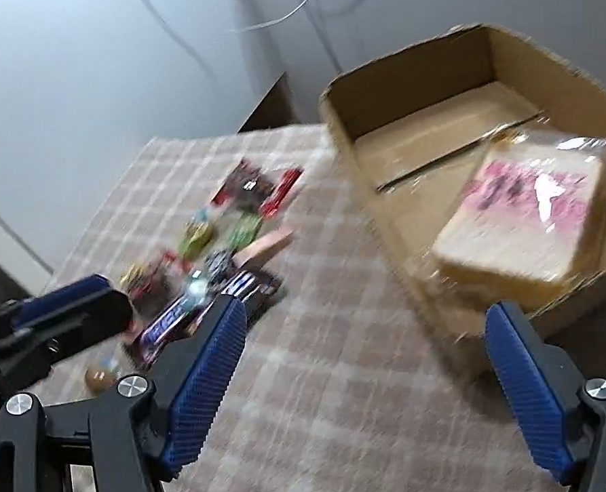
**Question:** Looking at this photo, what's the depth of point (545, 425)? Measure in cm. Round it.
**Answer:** Estimated at 7 centimetres.

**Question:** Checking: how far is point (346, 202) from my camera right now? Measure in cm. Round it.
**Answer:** I'd estimate 33 centimetres.

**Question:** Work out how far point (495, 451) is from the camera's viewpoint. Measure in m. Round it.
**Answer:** About 0.17 metres.

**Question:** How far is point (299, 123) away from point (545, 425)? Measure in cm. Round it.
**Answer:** ~95 centimetres

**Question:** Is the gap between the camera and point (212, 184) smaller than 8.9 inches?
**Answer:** nope

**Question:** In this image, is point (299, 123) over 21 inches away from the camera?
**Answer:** yep

